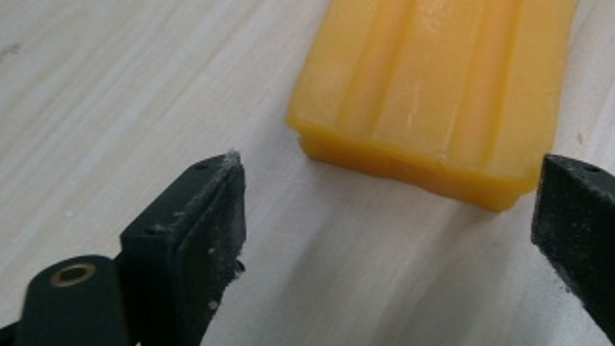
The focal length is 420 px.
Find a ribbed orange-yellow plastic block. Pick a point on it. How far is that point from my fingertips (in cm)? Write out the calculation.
Where the fingertips would meet: pixel (388, 180), depth ≈ 11.4 cm
Ribbed orange-yellow plastic block: pixel (424, 108), depth ≈ 11.2 cm
Ahead = object depth - fingertip depth = 11.2 - 11.4 = -0.2 cm
Right of the fingertips ≈ 1.0 cm
Down from the fingertips ≈ -2.0 cm
Total distance = √(ahead² + right² + down²) = √((-0.2)² + 1.0² + (-2.0)²) = 2.2 cm
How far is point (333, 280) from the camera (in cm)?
12.7
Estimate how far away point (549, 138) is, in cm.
10.8
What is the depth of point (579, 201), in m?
0.08
